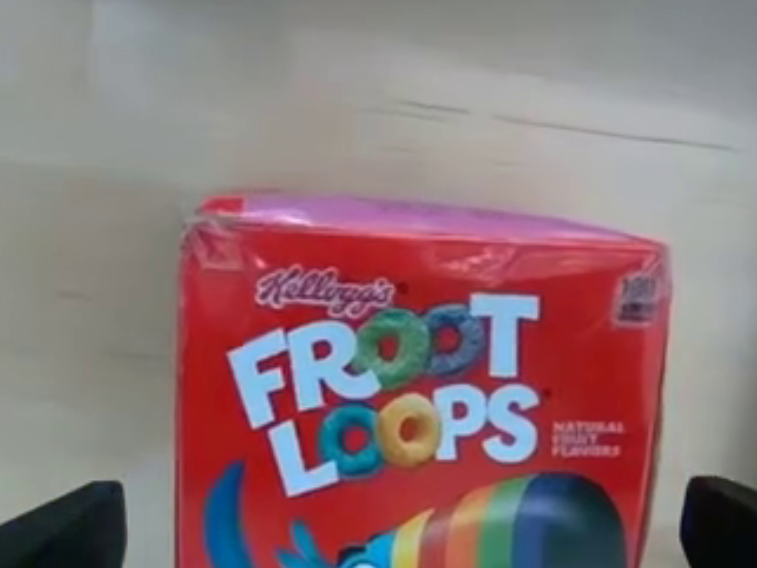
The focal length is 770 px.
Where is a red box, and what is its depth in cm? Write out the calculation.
Pixel: (420, 342)
Opposite edges: (177, 504), (644, 517)
Size in the image = √((644 - 177)² + (517 - 504)²) = 467 px
Physical size ≈ 7.2 cm
Distance = focal length × physical size / size in the image = 770 × 7.2 / 467 = 11.9 cm
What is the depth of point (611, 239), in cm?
11.2
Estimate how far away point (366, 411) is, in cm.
11.3
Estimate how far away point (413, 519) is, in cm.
11.8
